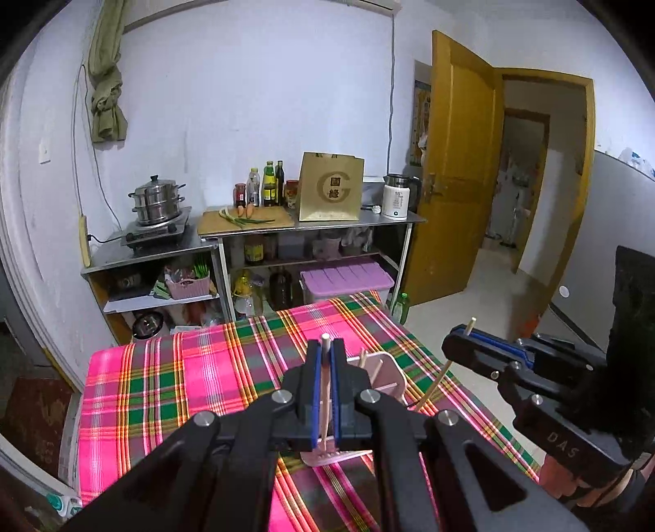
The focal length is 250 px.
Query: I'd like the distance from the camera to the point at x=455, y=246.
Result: 1.694 m
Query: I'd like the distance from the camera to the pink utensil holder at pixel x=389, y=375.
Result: 0.337 m
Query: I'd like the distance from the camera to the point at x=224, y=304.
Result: 1.188 m
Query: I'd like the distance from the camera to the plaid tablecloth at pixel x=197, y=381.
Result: 0.422 m
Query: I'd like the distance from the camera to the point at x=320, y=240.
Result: 1.564 m
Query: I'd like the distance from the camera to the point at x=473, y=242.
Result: 1.782 m
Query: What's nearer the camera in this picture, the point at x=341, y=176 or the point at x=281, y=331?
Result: the point at x=281, y=331
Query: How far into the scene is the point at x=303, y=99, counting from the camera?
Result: 1.190 m
